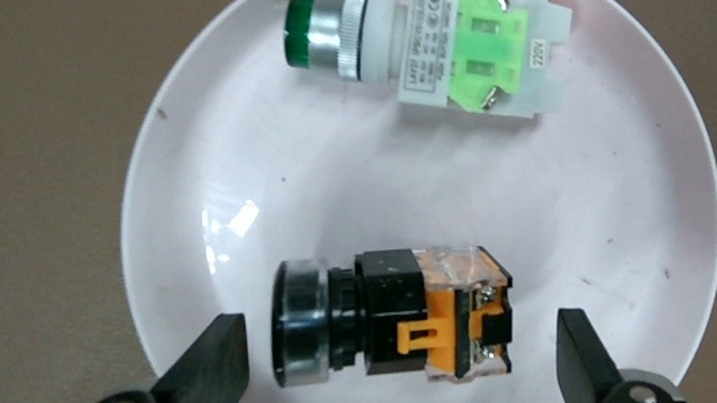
Prompt: Which is closer to the gripper's jaws: the green switch at (427, 48), or the orange switch at (393, 315)?
Response: the orange switch

